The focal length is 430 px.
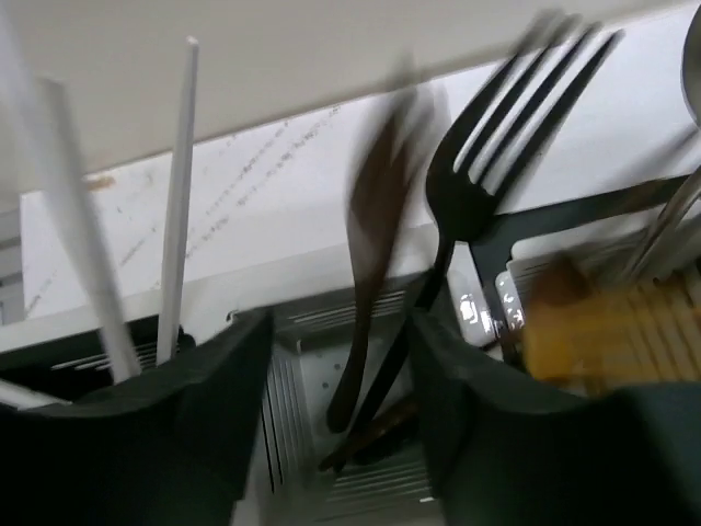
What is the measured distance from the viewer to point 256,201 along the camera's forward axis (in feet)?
0.981

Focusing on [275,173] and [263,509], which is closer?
[263,509]

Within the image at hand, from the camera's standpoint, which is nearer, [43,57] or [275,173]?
[43,57]

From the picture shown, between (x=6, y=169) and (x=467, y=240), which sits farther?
(x=6, y=169)

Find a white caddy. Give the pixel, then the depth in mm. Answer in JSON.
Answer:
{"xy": [329, 317], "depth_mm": 153}

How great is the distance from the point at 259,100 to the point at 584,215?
0.232m

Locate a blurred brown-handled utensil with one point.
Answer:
(372,219)

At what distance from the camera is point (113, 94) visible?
10.09 inches

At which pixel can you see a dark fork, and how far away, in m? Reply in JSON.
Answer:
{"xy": [470, 196], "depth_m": 0.122}

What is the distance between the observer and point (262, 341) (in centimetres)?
12.2

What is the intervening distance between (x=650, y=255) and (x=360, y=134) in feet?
0.678

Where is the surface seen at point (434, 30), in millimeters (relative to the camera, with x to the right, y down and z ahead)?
(53, -157, 280)

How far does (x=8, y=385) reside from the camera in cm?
14.5

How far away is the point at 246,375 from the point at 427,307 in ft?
0.221

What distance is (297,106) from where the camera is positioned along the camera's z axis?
313 mm

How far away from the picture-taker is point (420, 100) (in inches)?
12.17

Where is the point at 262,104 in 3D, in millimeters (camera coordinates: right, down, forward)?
(-64, -116, 301)

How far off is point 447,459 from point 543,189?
0.254m

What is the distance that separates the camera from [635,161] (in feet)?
0.930

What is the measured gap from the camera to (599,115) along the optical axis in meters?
0.294
